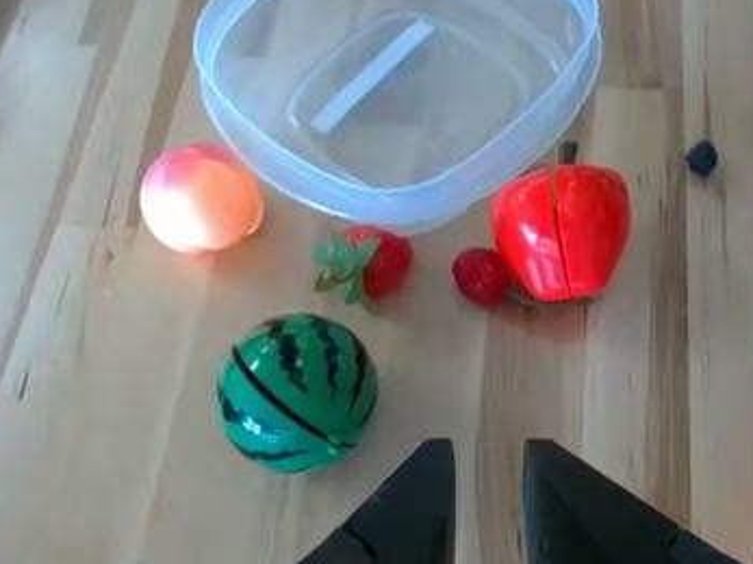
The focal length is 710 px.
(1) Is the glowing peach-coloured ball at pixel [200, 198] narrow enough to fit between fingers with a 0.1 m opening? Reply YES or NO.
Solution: YES
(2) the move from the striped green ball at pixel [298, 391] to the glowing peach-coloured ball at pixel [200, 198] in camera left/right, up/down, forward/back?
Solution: Left: 0.05 m; up: 0.08 m; forward: 0.06 m
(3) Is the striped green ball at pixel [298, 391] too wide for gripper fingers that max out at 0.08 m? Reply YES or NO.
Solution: NO
